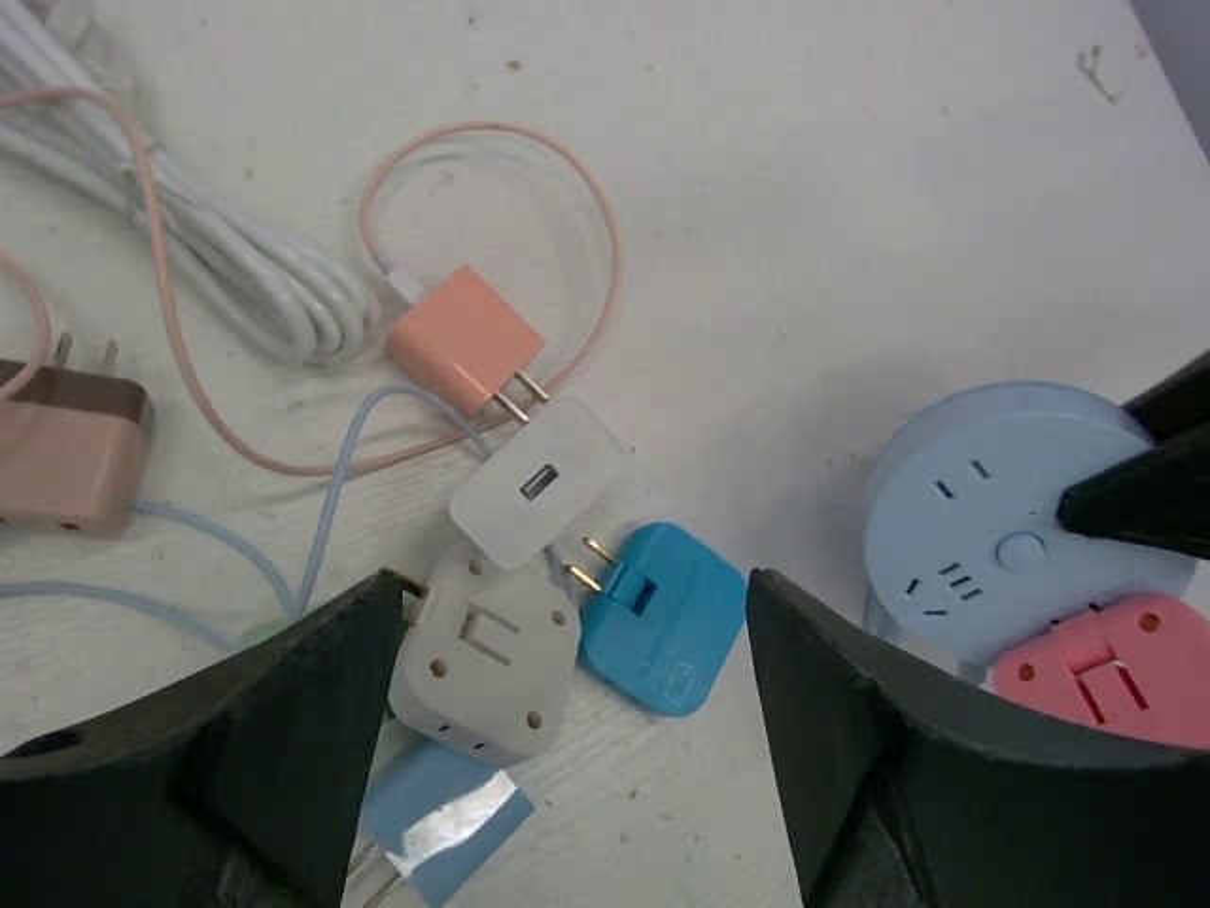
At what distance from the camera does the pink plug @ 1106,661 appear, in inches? I'd estimate 8.8 in.
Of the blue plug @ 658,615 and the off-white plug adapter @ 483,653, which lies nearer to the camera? The off-white plug adapter is nearer.
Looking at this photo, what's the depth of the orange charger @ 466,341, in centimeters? It's about 26.2 cm away.
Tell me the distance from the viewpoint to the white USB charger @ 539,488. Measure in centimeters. Close to 22.5 cm.
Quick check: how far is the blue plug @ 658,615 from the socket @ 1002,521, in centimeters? Estimated: 12.3 cm.
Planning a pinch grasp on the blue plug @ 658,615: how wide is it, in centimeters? I'd put it at 5.7 cm.
